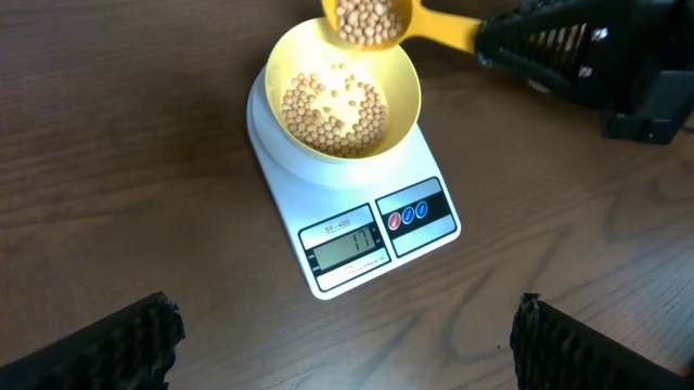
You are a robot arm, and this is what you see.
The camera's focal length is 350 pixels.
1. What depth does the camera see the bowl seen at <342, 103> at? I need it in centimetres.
about 30 cm
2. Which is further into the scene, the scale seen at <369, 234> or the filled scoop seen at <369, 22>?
the scale
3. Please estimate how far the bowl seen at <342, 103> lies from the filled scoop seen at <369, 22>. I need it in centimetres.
about 7 cm
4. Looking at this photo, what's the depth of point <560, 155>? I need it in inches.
about 16 in
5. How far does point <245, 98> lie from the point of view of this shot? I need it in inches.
about 13 in
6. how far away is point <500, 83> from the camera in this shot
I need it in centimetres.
about 40 cm
